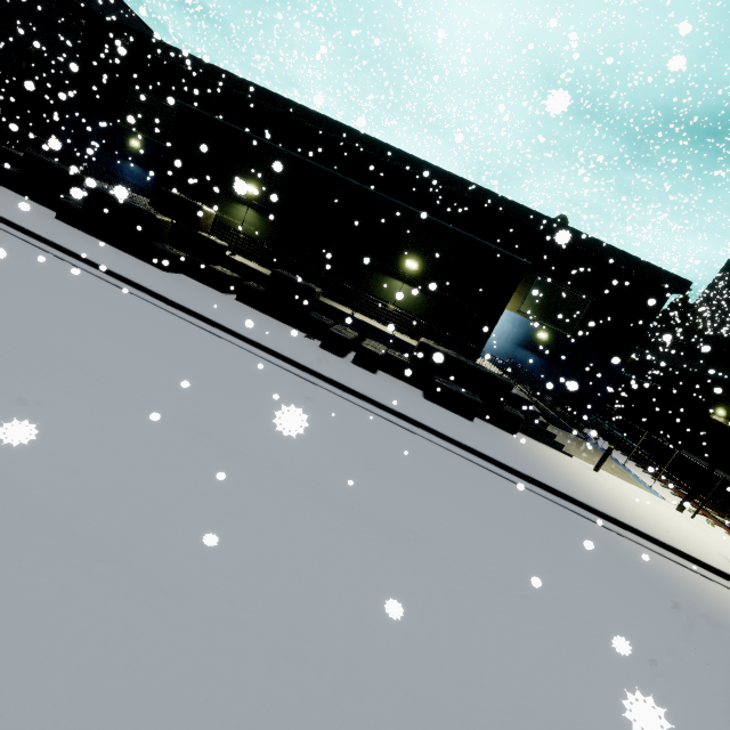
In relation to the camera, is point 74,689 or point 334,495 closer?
point 74,689

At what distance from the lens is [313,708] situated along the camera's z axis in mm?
3123

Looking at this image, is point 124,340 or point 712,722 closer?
point 712,722

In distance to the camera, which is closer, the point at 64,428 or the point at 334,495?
the point at 64,428

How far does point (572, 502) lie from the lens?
34.6 ft

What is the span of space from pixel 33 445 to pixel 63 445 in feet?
0.91

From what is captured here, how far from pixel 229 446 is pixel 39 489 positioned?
2492 mm

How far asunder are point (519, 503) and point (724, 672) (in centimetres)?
411

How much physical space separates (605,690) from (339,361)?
10305mm

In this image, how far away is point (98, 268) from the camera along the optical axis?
37.0 ft

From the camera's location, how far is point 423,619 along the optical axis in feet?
14.8

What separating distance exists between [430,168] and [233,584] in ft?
77.9

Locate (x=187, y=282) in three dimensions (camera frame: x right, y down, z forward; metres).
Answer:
(-6.86, -3.20, 14.11)

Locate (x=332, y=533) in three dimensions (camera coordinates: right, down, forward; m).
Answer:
(-0.46, 2.40, 5.21)

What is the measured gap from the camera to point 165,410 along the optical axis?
6207mm

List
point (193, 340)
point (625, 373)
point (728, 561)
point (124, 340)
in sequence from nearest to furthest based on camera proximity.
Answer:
point (124, 340)
point (193, 340)
point (728, 561)
point (625, 373)

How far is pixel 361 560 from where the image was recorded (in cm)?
496

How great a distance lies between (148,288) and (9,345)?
5630 millimetres

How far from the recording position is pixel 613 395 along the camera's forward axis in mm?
37250

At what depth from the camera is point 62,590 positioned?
312 cm

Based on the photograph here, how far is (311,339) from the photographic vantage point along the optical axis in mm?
14320

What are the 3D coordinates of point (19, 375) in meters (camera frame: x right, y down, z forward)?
(-5.11, 0.16, 5.40)

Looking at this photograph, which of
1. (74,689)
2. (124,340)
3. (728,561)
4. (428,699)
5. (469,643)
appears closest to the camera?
(74,689)
